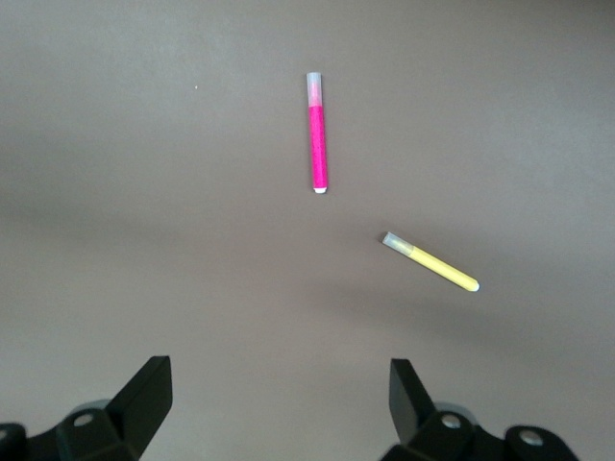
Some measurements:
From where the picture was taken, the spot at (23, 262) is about 48.4 cm away.
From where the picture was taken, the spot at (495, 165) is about 43.1 cm away.
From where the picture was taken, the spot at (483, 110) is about 41.7 cm away.
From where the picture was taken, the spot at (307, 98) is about 42.2 cm away.
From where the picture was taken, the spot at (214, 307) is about 48.8 cm away.
